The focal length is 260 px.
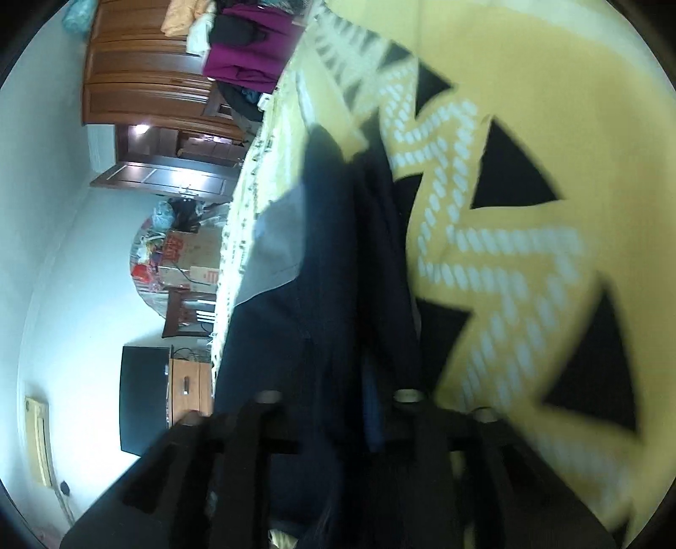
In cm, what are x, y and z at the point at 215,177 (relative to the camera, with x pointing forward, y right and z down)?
(226.9, -118.8, -101.3)

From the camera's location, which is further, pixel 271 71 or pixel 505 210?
pixel 271 71

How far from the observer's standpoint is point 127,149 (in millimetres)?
1951

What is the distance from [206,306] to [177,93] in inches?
66.54

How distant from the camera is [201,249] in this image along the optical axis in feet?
5.88

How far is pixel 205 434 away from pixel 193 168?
2.82m

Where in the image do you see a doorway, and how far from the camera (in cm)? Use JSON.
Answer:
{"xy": [168, 160], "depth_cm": 210.3}

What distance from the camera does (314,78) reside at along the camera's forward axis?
320 millimetres

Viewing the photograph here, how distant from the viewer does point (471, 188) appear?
0.278 feet

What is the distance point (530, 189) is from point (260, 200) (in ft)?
1.74

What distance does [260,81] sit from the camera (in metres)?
0.97

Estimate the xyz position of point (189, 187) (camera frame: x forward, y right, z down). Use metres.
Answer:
(2.085, -1.370, -0.869)

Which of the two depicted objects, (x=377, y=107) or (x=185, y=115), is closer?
(x=377, y=107)

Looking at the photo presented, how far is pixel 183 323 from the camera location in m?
1.76

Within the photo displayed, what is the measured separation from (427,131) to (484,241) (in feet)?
0.21

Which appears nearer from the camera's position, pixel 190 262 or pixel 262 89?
pixel 262 89

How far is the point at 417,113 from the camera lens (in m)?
0.11

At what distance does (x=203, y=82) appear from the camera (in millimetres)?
1268

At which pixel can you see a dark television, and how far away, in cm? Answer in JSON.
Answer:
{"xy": [143, 397], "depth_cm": 132.5}

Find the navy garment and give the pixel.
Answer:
(338, 262)
